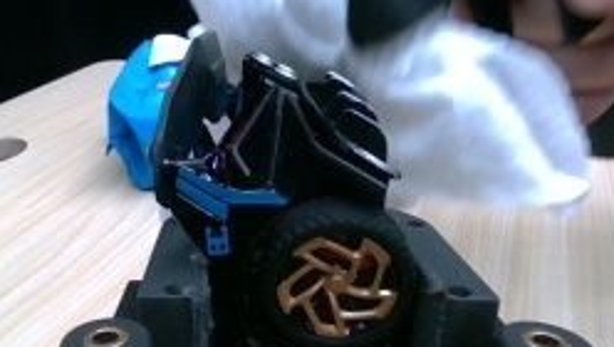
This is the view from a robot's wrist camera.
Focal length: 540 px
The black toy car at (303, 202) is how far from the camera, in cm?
8.3 cm
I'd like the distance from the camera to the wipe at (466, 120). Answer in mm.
119 mm
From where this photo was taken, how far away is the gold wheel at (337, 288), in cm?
7.9 cm
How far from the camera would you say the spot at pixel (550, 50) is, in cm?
16.7 cm
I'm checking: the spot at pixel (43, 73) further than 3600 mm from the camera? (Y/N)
N
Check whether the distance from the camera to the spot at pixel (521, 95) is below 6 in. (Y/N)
Y
